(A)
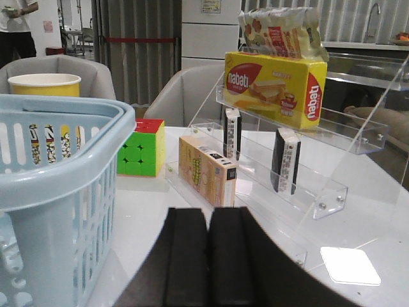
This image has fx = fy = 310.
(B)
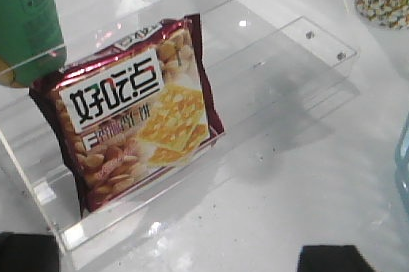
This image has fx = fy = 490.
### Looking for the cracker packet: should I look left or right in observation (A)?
right

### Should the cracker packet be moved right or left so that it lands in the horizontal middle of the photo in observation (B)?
right

